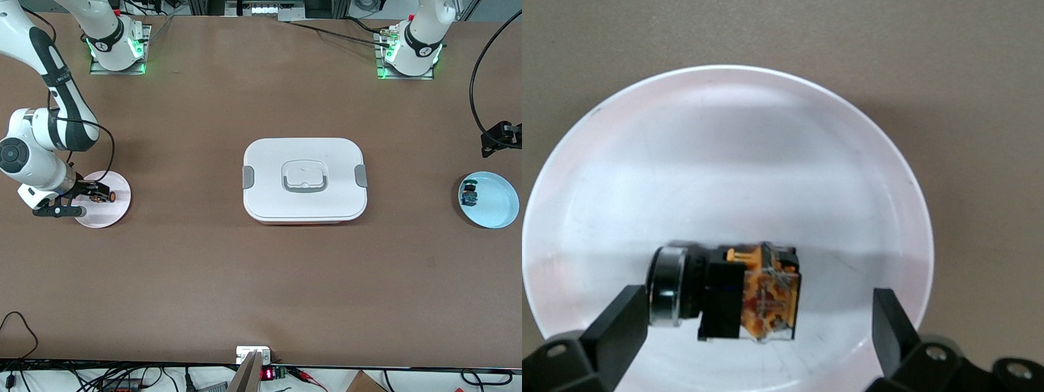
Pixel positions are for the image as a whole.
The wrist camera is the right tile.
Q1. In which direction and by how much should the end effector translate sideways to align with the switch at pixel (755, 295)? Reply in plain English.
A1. Roughly 3 millimeters left.

